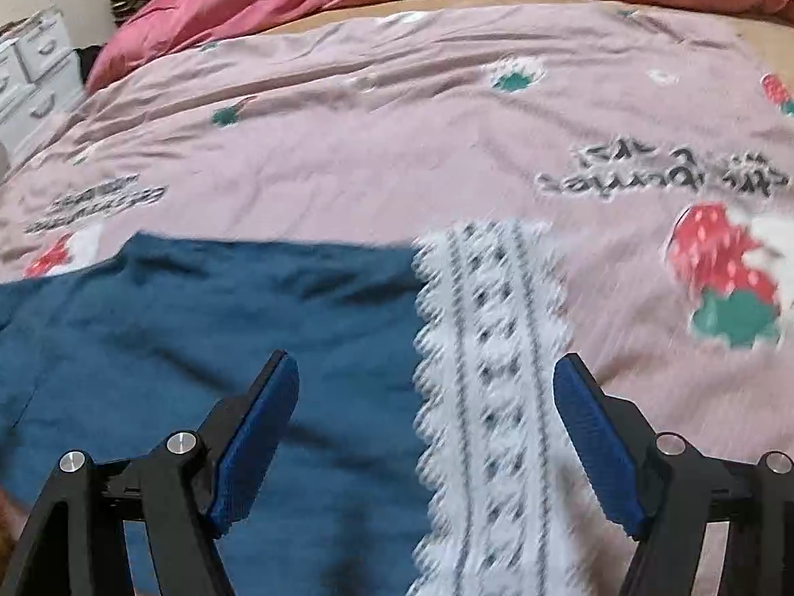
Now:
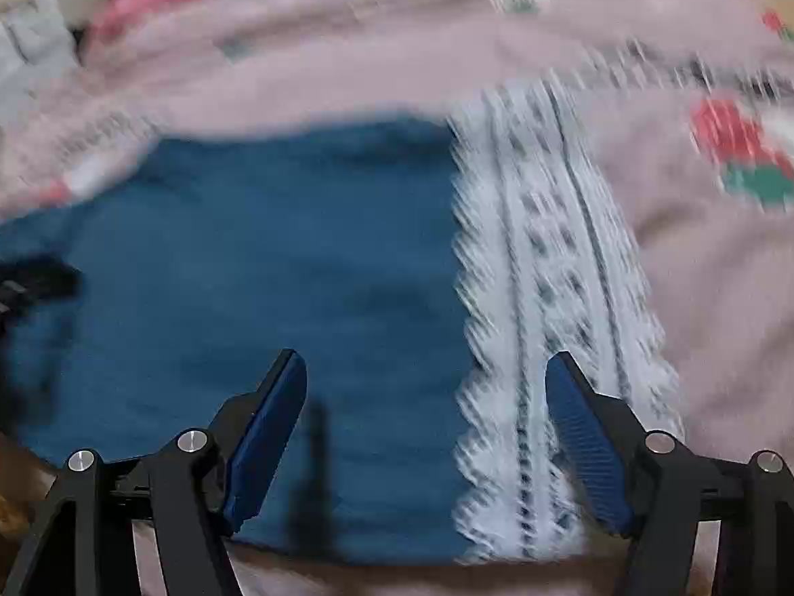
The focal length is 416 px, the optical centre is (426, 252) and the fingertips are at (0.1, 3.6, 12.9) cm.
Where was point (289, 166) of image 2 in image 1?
[262, 279]
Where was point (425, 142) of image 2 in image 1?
[388, 280]
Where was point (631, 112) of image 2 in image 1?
[609, 230]
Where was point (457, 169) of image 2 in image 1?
[419, 312]
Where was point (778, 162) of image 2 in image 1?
[757, 282]
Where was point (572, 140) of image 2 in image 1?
[535, 287]
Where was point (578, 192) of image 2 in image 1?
[534, 351]
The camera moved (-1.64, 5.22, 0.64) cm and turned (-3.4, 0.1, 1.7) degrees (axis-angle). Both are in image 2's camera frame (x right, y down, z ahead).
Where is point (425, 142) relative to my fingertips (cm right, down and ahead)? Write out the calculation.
Same point in image 1: (388, 280)
Lens distortion: small
Without the rotation = (388, 280) rotated by (3.4, -0.1, -1.7) degrees = (388, 256)
Shift in y = 256 − 142 = 114 px
Pixels from centre = 256 − 252 = 4 px
Depth = (focal length × move down − pixels from centre × move ahead) ÷ shift = (416 × 5.22 − 4 × 0.64) ÷ 114 = (2171.52 − 2.56) ÷ 114 = 2168.96 ÷ 114 = 19.0 cm
Right of the camera = (x − centre x) × depth ÷ focal length = (425 − 426) × 19.0 ÷ 416 = 0.0 cm
Down from the camera = (y − centre y) × depth ÷ focal length = (142 − 252) × 19.0 ÷ 416 = -5.0 cm
From the fingertips = (right, down, depth) − fingertips = (0.0, -5.0, 19.0) − (0.1, 3.6, 12.9) = (-0.1, -8.6, 6.1) cm
Between the fingers? no
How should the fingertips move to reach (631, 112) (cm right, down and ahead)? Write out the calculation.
Same point in image 1: (609, 230)
Lens distortion: too large to triangulate
Depth by eye ≈ 21.2 cm
Right of the camera ≈ 12.0 cm
Down from the camera ≈ -8.2 cm
From the fingertips = (right, down, depth) − fingertips = (12.0, -8.2, 21.2) − (0.1, 3.6, 12.9) = (11.9, -11.8, 8.3) cm
Between the fingers? no
